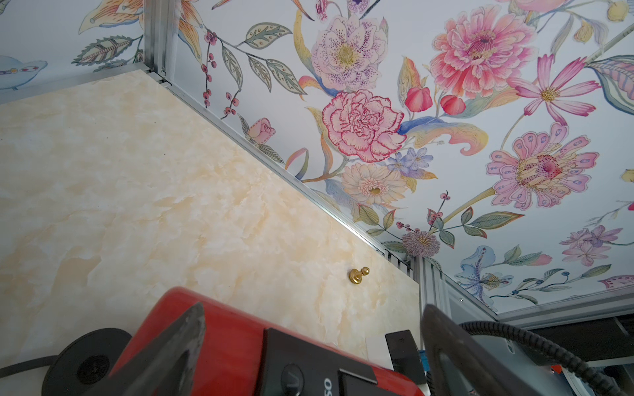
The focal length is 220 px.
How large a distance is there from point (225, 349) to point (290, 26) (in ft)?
1.397

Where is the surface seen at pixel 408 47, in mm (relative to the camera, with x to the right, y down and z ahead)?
(145, -207, 338)

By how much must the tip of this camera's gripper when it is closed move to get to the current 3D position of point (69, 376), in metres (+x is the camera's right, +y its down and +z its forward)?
(-0.205, 0.094, 0.091)

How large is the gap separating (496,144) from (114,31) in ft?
2.210

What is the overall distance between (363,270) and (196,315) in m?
0.347

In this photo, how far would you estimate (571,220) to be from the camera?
407 millimetres

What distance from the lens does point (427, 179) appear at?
17.65 inches

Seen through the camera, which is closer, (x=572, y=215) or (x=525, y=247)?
(x=572, y=215)

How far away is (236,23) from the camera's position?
0.397 meters

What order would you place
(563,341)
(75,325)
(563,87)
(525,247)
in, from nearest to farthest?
(75,325) → (563,87) → (525,247) → (563,341)

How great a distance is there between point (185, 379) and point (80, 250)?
260 millimetres

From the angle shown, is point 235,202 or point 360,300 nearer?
point 235,202

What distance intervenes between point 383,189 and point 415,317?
0.822 feet

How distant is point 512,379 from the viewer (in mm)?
61

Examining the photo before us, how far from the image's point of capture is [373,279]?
1.443 feet

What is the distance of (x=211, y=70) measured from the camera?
462 millimetres

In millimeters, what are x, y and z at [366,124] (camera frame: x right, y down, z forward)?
(100, -123, 424)

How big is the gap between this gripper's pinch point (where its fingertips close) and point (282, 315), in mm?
251

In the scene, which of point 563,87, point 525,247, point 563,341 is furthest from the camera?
point 563,341

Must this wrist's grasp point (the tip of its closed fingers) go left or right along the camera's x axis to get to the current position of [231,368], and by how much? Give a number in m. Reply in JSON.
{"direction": "left", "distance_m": 0.037}

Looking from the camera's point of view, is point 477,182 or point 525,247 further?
point 525,247

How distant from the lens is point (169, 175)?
339 millimetres

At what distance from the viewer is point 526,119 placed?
1.127 feet

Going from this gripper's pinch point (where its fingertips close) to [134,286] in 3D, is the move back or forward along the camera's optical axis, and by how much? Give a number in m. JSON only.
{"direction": "forward", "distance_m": 0.153}

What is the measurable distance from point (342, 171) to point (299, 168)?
0.105 meters

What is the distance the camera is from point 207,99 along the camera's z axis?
0.505 meters

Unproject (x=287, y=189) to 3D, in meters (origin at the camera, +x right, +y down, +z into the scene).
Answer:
(-0.053, -0.007, 0.451)
